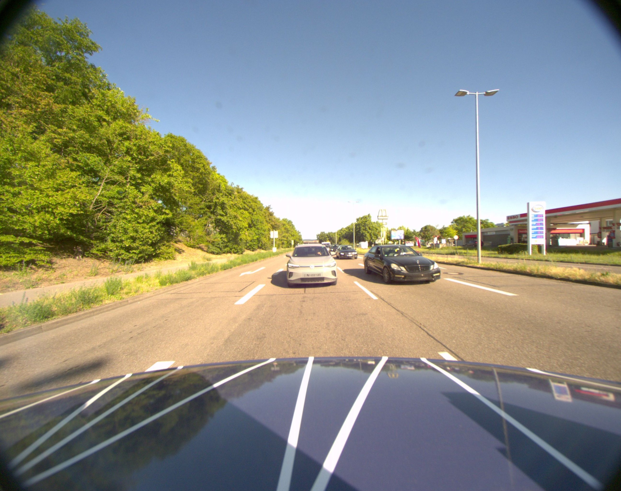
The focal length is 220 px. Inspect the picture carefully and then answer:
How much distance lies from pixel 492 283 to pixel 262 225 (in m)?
36.1

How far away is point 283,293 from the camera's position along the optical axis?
778cm

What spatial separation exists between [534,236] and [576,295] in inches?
1084

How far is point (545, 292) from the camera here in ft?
22.4

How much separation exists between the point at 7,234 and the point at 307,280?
12.8 m

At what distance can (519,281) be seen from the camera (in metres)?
8.81

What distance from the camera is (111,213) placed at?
13989 mm

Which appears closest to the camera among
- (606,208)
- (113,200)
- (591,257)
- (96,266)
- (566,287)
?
(566,287)

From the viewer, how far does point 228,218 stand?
2365cm

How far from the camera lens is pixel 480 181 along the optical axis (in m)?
12.7

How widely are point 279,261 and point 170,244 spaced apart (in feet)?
33.0

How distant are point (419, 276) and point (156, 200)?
55.8 ft

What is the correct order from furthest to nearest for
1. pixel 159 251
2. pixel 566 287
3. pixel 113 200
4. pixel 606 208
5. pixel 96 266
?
pixel 606 208, pixel 159 251, pixel 113 200, pixel 96 266, pixel 566 287

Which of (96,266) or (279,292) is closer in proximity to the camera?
(279,292)

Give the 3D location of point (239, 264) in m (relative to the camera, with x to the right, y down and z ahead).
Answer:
(-5.45, 1.21, 16.53)

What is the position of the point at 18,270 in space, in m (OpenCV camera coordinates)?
(-10.93, 0.82, 8.13)

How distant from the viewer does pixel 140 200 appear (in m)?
13.0

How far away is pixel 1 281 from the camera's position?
297 inches

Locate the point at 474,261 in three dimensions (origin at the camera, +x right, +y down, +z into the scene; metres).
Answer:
(9.83, 0.82, 13.13)

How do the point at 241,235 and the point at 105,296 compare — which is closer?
the point at 105,296

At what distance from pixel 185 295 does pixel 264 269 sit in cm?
832

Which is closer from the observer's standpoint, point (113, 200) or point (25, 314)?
point (25, 314)

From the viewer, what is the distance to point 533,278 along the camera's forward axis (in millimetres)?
8982
